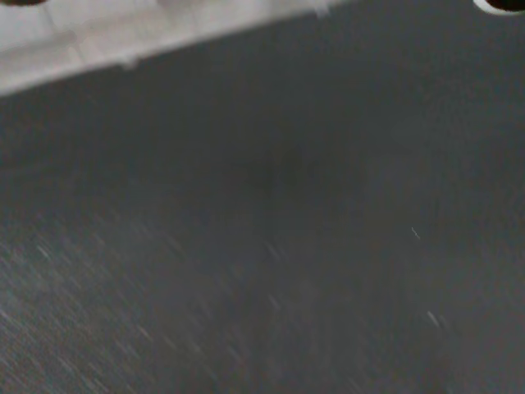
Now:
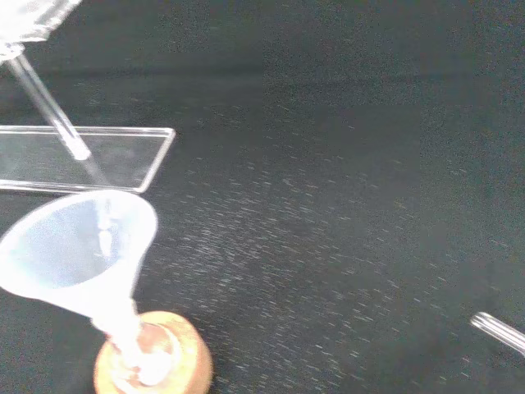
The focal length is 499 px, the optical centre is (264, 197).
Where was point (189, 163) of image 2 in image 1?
out of view
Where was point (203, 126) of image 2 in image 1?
out of view
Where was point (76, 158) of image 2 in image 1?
out of view
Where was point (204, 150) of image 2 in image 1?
out of view
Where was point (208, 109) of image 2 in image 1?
out of view
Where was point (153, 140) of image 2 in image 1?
out of view
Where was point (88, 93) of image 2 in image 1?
out of view
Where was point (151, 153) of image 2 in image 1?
out of view
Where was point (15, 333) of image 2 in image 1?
out of view
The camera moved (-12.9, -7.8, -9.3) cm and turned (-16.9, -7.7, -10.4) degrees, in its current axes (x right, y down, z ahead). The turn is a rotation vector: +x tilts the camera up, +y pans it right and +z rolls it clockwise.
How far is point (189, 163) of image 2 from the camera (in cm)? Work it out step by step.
In image 1: out of view, so can't triangulate
Estimated depth ≈ 52.6 cm
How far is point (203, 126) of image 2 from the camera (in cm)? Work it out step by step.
In image 1: out of view, so can't triangulate
Estimated depth ≈ 56.0 cm
